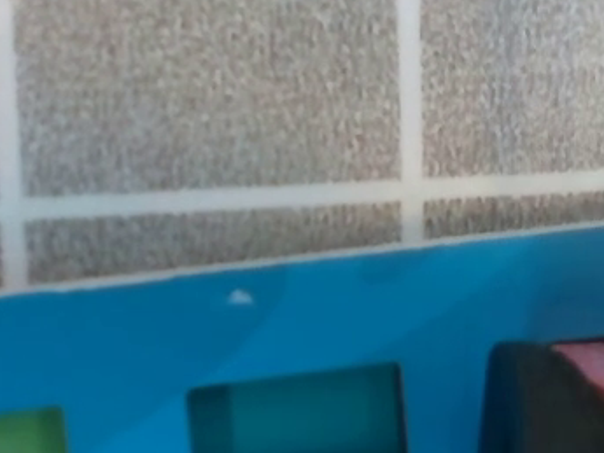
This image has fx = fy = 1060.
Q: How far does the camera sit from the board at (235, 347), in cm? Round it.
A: About 12cm.
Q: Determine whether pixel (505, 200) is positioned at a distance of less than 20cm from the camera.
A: yes
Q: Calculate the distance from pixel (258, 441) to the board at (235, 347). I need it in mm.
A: Straight line: 12mm.
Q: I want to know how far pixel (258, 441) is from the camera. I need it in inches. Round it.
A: Looks like 5in.
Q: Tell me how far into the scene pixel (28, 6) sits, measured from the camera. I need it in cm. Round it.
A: Roughly 13cm.
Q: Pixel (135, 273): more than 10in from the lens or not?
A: no
